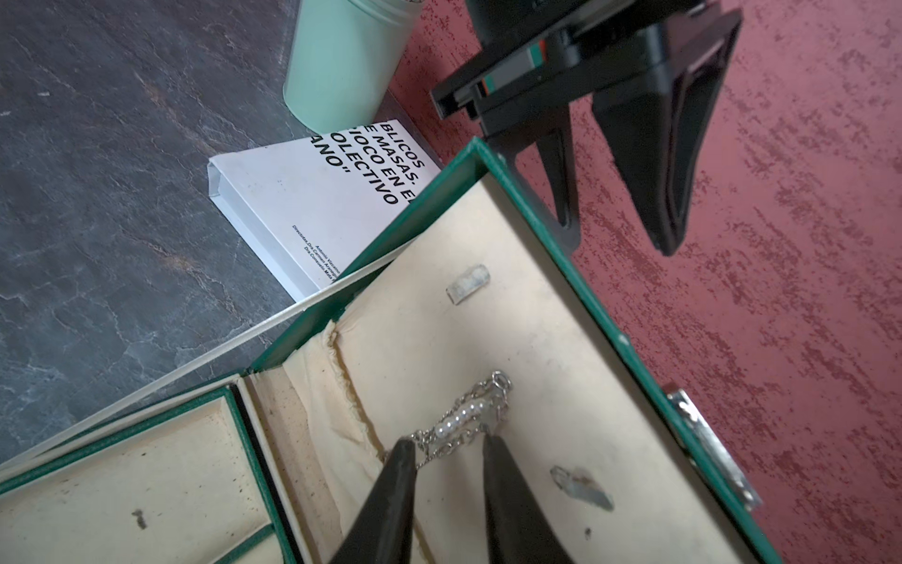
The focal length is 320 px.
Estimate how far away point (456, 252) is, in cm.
13.5
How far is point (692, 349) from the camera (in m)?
0.390
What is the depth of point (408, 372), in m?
0.147
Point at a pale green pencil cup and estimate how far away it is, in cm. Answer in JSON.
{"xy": [352, 36], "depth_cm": 29.3}
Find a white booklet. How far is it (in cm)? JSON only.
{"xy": [308, 196], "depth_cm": 26.4}
